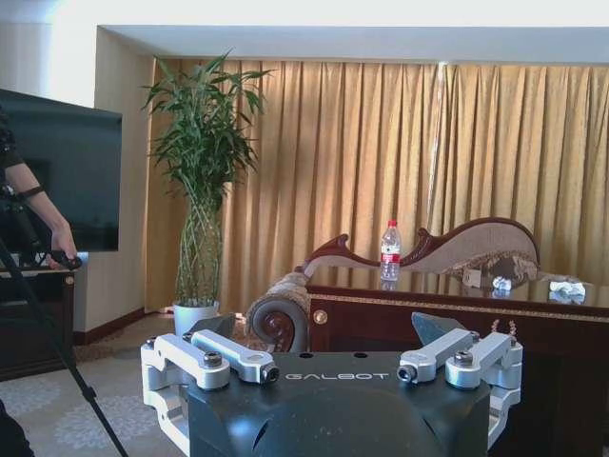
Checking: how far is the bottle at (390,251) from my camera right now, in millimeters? 1275 mm
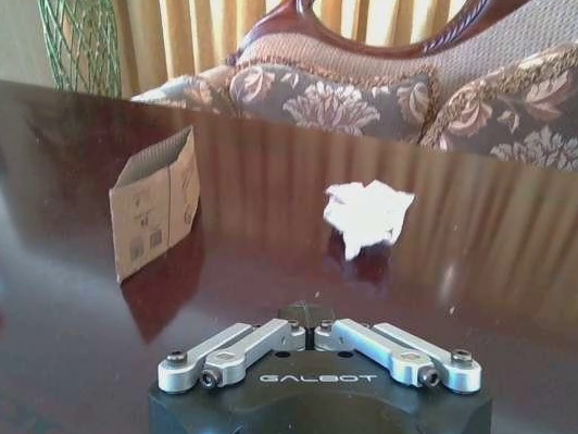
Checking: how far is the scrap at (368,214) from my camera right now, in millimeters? 297 mm
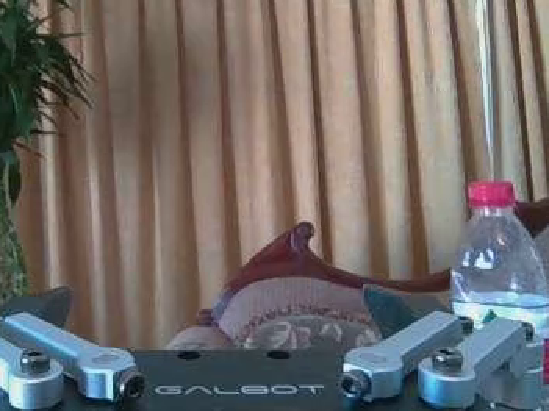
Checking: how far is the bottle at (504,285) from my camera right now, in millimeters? 484 mm
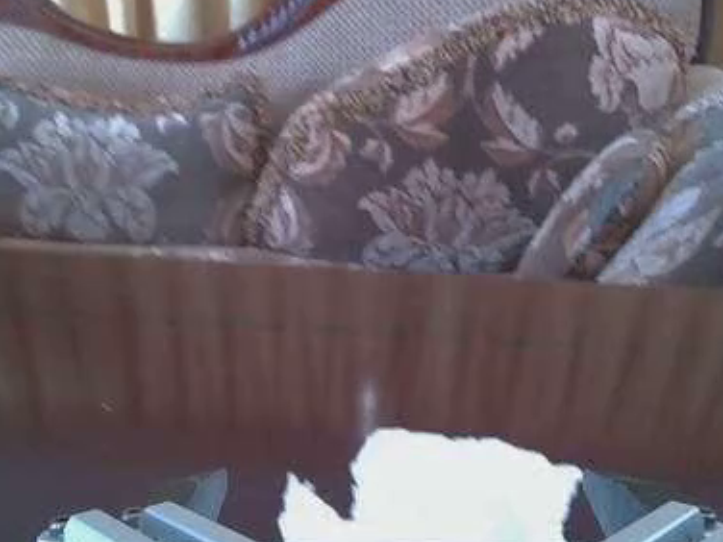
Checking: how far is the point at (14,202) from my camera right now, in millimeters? 1372 mm
